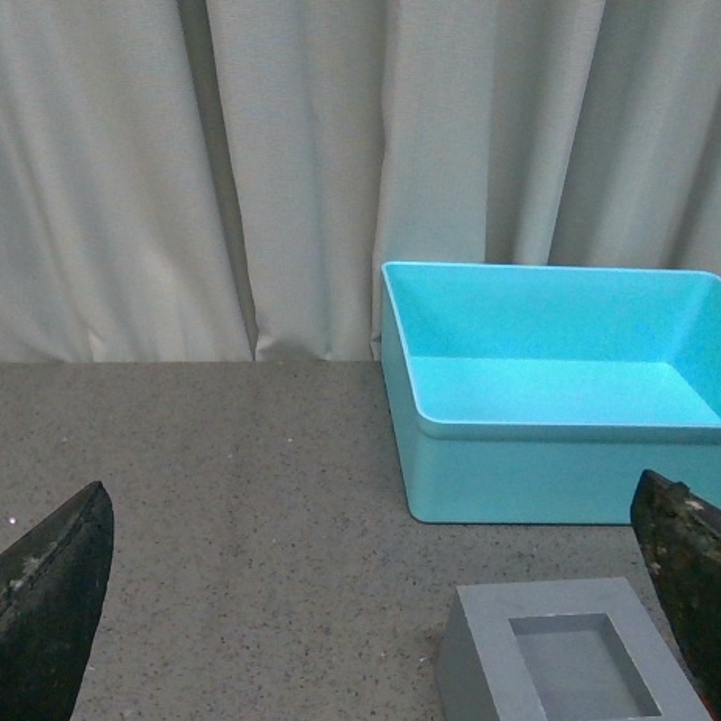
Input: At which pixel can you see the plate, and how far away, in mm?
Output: No plate in view, so I can't say.
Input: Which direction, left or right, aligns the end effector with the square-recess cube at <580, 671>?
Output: Right
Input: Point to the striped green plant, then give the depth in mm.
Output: The camera can't see the striped green plant from here.
